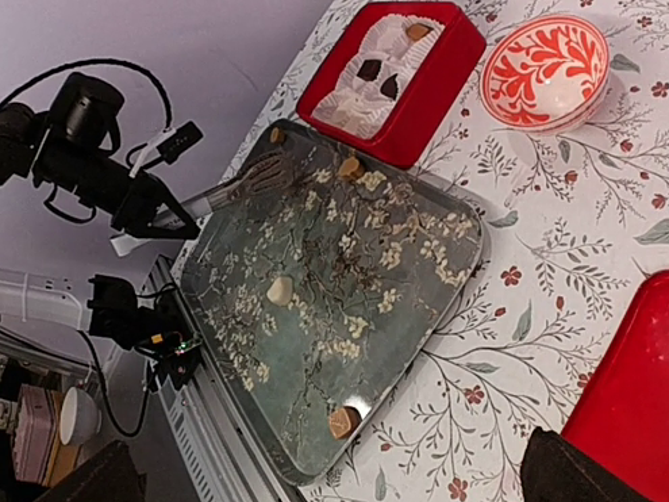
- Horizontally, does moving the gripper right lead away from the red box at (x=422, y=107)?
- No.
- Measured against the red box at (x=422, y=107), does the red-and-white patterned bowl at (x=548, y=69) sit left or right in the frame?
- Right.
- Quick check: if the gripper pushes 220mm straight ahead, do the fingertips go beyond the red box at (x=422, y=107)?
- No.
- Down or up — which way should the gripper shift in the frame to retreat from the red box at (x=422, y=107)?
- Down.
